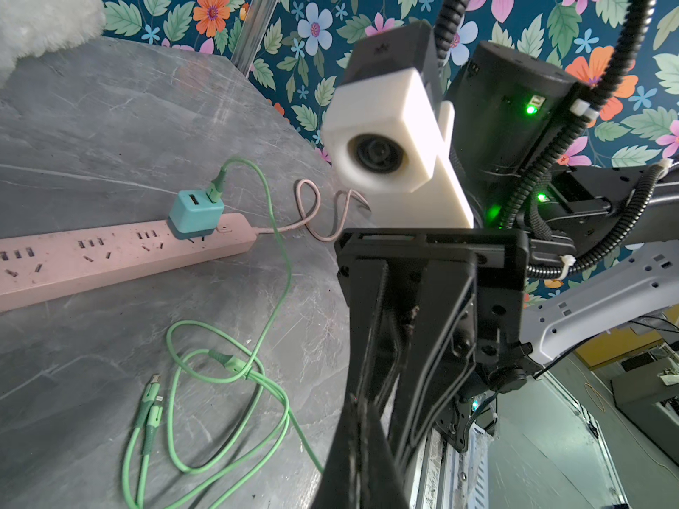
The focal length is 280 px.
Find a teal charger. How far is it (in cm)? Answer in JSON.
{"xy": [195, 213], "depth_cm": 27.9}
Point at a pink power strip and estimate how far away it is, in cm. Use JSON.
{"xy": [74, 264], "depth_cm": 23.0}
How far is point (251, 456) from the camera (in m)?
0.256
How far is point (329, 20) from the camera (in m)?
0.617
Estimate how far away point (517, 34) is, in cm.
52.4
